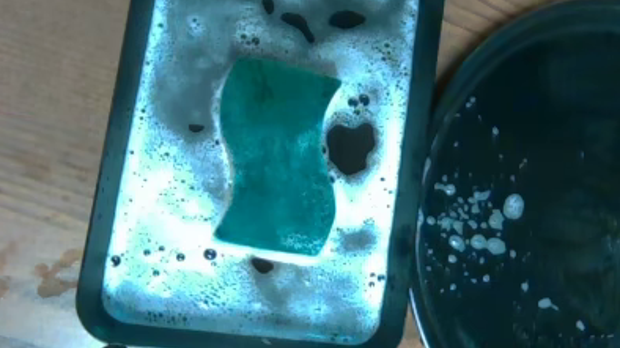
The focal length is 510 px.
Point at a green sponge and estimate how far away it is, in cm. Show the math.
Position in the image: (279, 159)
Edge pixels: (274, 250), (281, 62)
Span in the image = √((281 − 274)² + (250 − 62)²) = 188 px
Actual span ≈ 11.4 cm
Depth = focal length × actual span / span in the image = 510 × 11.4 / 188 = 30.9 cm
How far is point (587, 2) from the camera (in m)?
0.376
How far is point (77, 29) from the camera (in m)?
0.317
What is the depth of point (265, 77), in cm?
30.7
